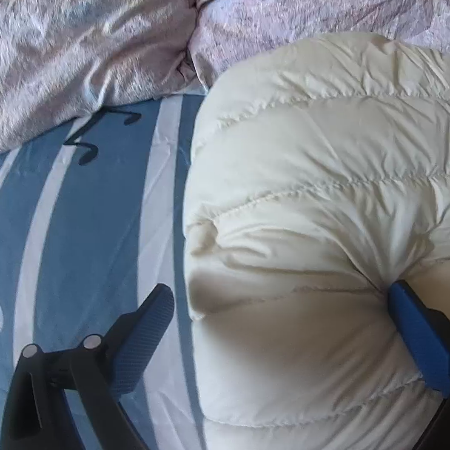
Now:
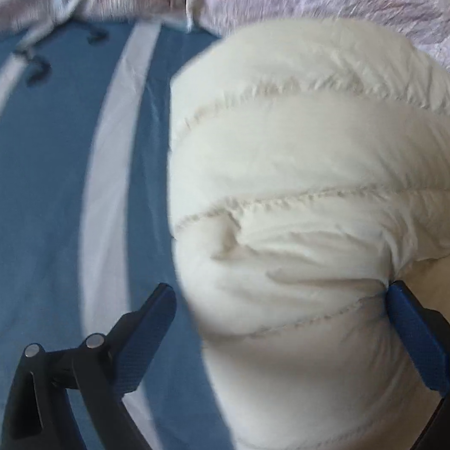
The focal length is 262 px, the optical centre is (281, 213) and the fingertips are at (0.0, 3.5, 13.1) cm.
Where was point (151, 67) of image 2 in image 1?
[180, 132]
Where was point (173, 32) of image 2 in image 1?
[195, 101]
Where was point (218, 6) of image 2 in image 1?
[223, 67]
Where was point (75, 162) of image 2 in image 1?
[130, 216]
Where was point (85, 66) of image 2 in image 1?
[126, 142]
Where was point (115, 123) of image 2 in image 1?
[158, 181]
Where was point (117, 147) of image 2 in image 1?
[161, 199]
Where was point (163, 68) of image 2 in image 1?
[190, 130]
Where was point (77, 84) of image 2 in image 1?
[122, 158]
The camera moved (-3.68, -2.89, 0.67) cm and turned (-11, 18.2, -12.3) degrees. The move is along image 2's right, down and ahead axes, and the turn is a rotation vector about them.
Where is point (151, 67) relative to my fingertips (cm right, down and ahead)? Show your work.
In image 1: (180, 132)
Lens distortion: too large to triangulate
Depth ≈ 18.3 cm
Right of the camera ≈ -11.5 cm
Down from the camera ≈ -12.9 cm
Offset = (right, down, depth) - fingertips = (-11.5, -12.9, 18.3) - (0.0, 3.5, 13.1) = (-11.5, -16.4, 5.2) cm
Between the fingers? no
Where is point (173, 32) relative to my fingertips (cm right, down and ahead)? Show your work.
In image 1: (195, 101)
Lens distortion: too large to triangulate
Depth ≈ 21.0 cm
Right of the camera ≈ -11.4 cm
Down from the camera ≈ -19.2 cm
Offset = (right, down, depth) - fingertips = (-11.4, -19.2, 21.0) - (0.0, 3.5, 13.1) = (-11.4, -22.7, 7.9) cm
Between the fingers? no
